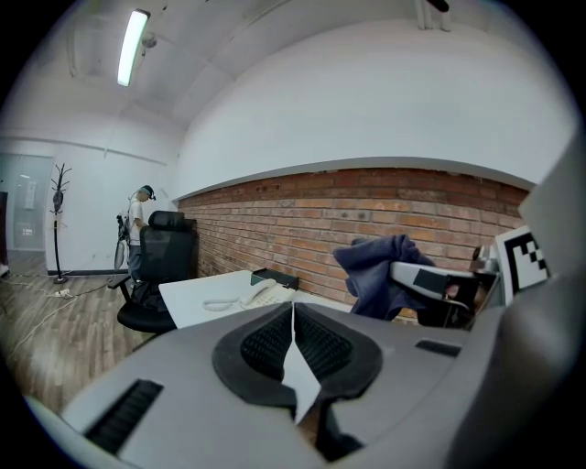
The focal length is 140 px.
Point to the cloth, then give the depth in centimetres. -> 377,268, 16.5 cm
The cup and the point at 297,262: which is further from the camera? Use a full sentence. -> I can't spot any cup.
Is it the case that the point at 244,215 is closer to the camera than the point at 386,122? -> No
Give a pixel on the telephone, and its distance along the optical axis in centimetres. -> 261,294, 57.8 cm
